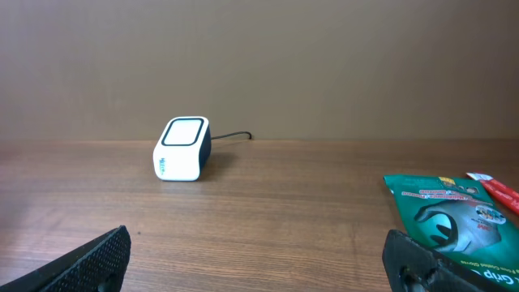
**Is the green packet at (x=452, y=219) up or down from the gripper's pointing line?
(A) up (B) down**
B

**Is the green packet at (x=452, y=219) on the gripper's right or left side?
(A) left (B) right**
B

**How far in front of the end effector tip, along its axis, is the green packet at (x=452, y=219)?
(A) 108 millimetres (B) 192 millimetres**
B

